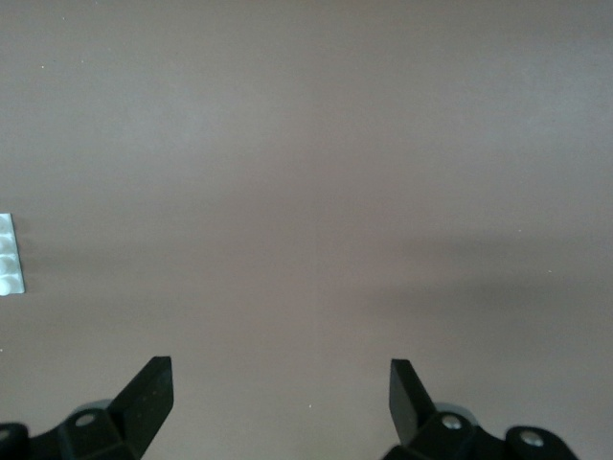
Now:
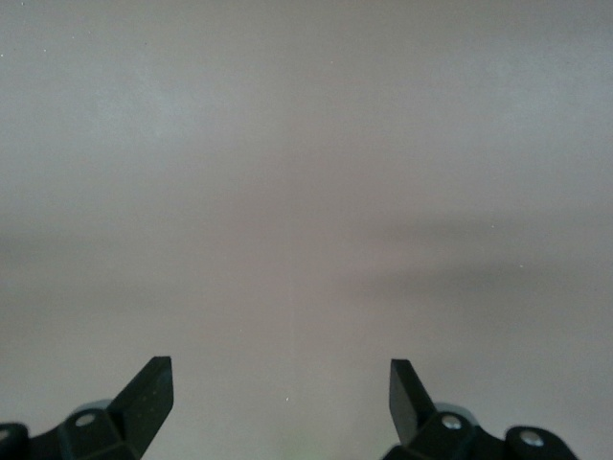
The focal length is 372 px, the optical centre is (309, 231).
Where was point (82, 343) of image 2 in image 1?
[108, 346]
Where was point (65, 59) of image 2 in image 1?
[101, 69]
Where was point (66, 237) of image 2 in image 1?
[96, 240]
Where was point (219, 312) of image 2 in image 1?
[243, 317]
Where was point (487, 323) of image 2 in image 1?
[515, 330]
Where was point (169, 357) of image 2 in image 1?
on the gripper
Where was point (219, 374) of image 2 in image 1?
[242, 379]
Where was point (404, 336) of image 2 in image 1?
[430, 343]
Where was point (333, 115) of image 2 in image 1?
[358, 120]
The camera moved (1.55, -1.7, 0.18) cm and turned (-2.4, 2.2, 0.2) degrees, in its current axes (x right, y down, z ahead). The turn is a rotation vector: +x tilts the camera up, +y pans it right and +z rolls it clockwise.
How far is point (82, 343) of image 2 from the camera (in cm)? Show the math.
Match in image 1: (108, 346)
Lens distortion: small
With the camera's turn undone = (108, 346) rotated by (2.4, -2.2, -0.2) degrees = (92, 332)
Disparity in y = 332 − 343 = -11 px
Pixels from centre = 332 − 231 = 101 px
Depth = (focal length × move down − pixels from centre × move ahead) / disparity = (372 × (-1.7) − 101 × 0.18) / (-11) = (-632.4 − 18.18) / (-11) = -650.58 / (-11) = 59.1 cm
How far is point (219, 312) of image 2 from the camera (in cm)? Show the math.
Match in image 1: (243, 317)
Lens distortion: small
With the camera's turn undone = (243, 317) rotated by (2.4, -2.2, -0.2) degrees = (229, 302)
Disparity in x = 229 − 219 = 10 px
Pixels from centre = 229 − 309 = -80 px
Depth = (focal length × move right − pixels from centre × move ahead) / disparity = (372 × 1.55 − (-80) × 0.18) / 10 = (576.6 − (-14.4)) / 10 = 591 / 10 = 59.1 cm
